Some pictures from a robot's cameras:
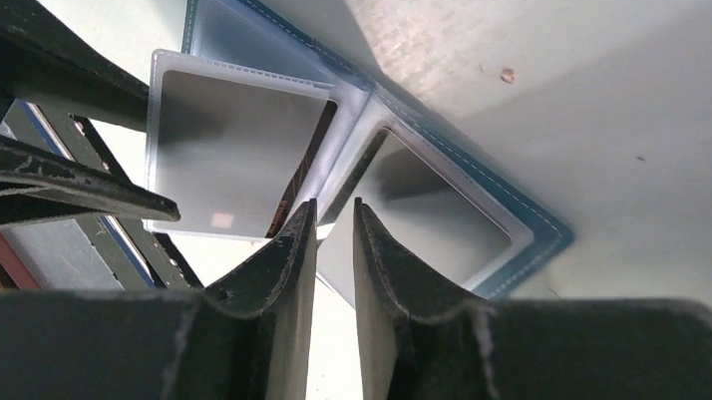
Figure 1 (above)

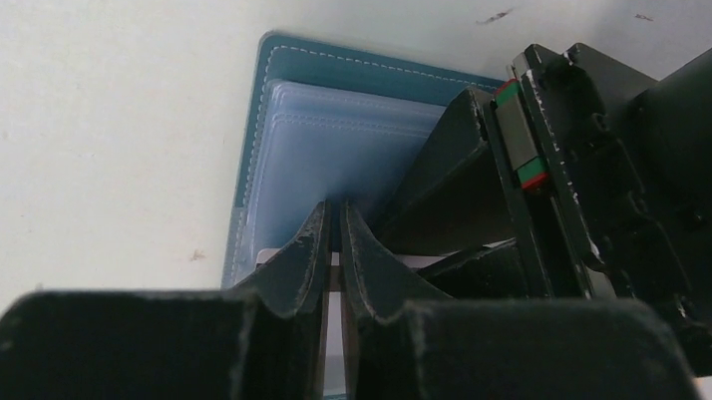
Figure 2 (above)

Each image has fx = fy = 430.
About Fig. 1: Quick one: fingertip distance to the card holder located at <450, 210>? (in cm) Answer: 3.9 cm.
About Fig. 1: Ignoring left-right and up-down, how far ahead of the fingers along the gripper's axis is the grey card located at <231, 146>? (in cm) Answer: 1.6 cm.
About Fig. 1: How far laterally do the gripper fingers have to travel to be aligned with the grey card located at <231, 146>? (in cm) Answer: Left 3.5 cm.
